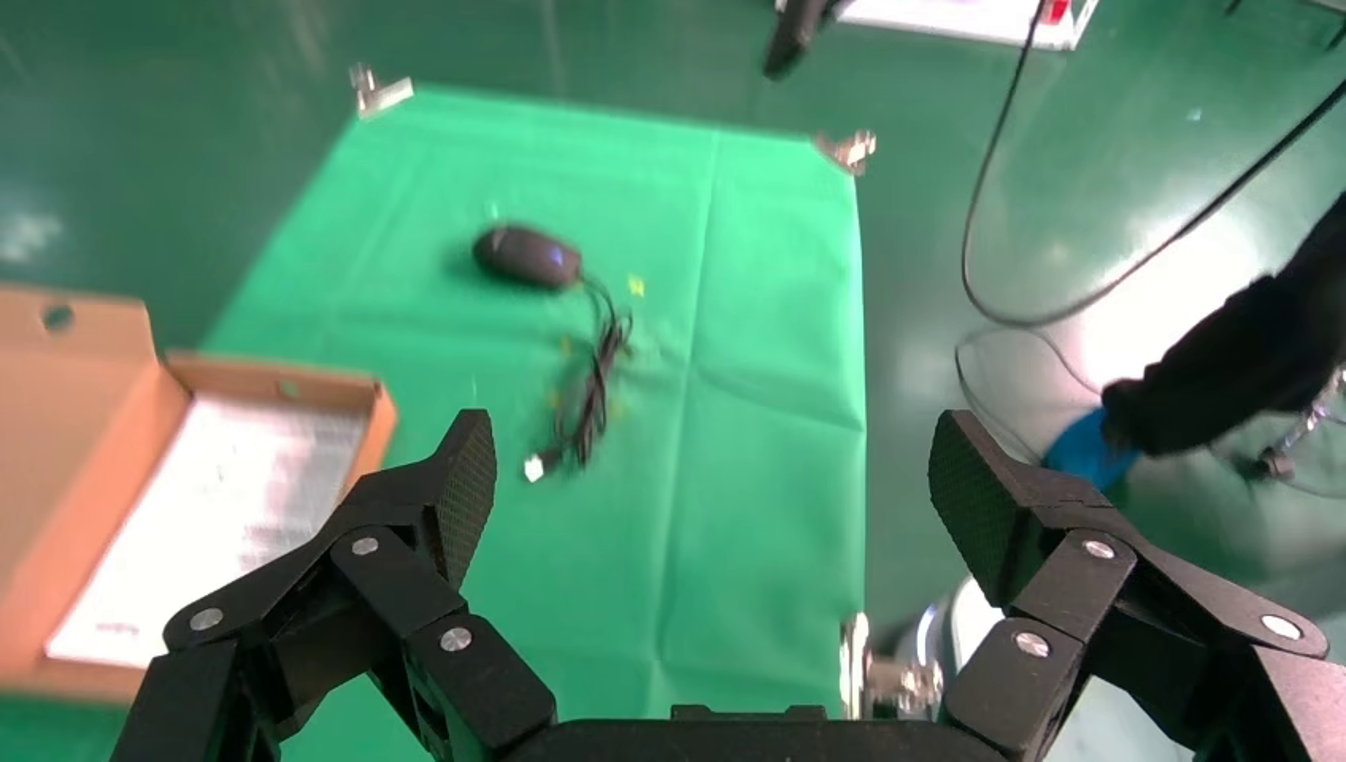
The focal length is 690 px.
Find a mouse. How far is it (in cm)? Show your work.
Position in the image: (526, 256)
Endpoints: (478, 241), (582, 271)
Size in the image = sqrt((582 - 478)^2 + (271 - 241)^2) = 108 px
True size: about 9.4 cm
Distance = focal length * true size / size in the image = 690 * 9.4 / 108 = 60.1 cm
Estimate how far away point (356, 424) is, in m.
0.542
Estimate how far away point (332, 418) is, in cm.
54.5
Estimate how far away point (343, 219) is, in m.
0.656
